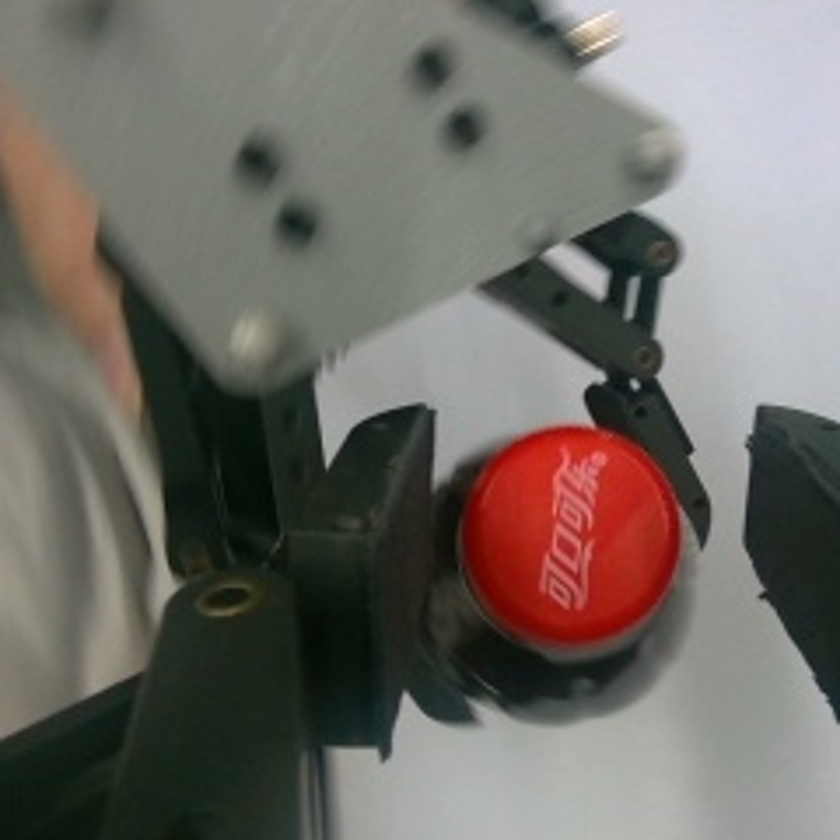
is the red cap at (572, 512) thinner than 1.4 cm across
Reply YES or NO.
NO
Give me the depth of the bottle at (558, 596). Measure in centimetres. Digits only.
9.5
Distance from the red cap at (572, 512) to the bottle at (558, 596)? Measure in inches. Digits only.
0.4
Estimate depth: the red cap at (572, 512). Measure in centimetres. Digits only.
9.8
